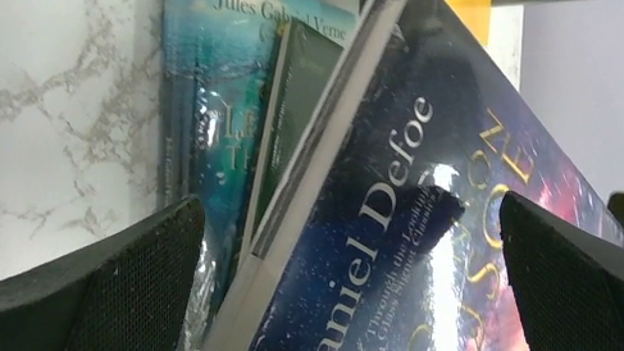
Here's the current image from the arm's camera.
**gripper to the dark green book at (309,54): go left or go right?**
left

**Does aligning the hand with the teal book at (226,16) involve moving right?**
No.

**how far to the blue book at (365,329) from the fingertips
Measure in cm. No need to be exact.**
4

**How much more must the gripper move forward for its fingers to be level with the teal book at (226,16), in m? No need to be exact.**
0.15

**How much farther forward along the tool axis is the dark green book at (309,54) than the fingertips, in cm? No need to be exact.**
17

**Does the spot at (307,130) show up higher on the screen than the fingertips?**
Yes.

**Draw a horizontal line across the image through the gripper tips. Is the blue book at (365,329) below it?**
Yes.

